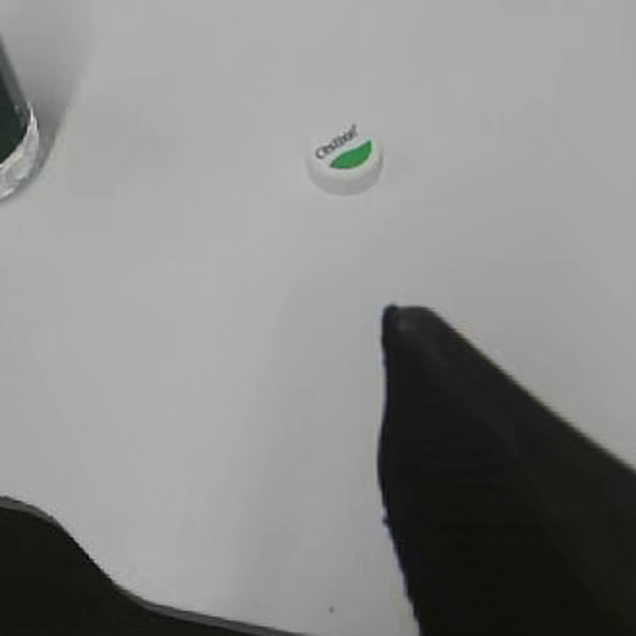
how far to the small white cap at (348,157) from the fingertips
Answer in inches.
About 10.9 in
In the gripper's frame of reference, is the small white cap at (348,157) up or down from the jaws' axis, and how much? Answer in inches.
2.9 in down
